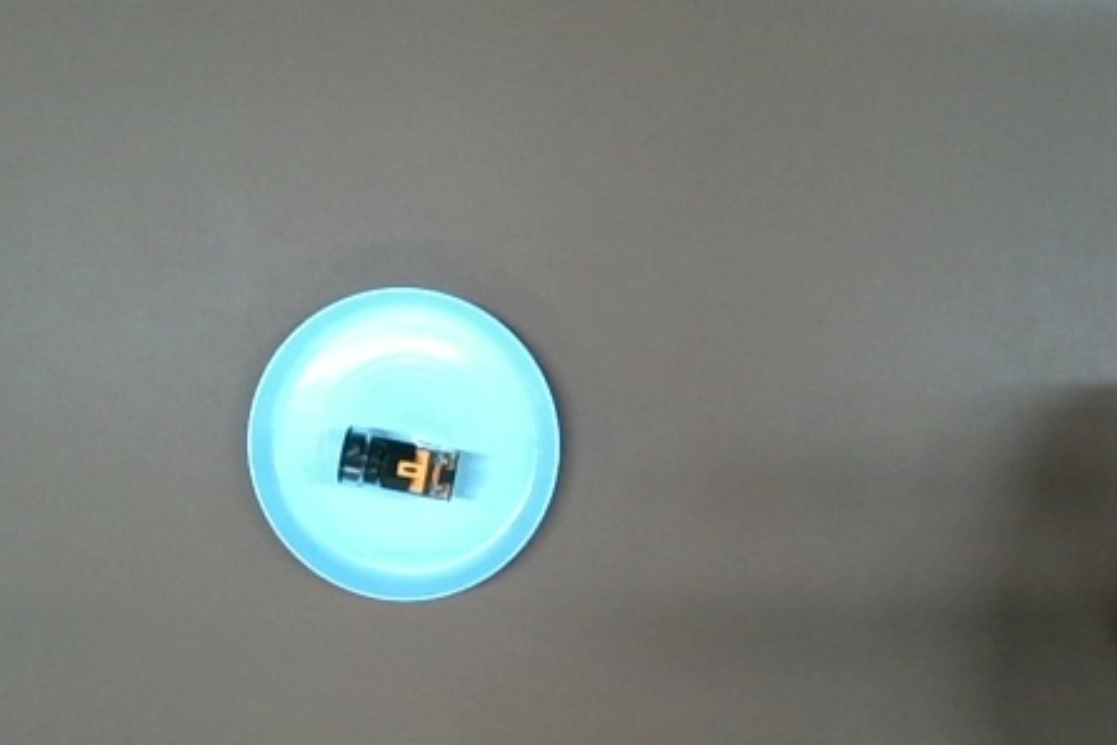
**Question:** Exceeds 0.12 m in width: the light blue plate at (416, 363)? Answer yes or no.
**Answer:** yes

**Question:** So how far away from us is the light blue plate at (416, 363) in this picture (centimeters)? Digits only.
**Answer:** 58.0

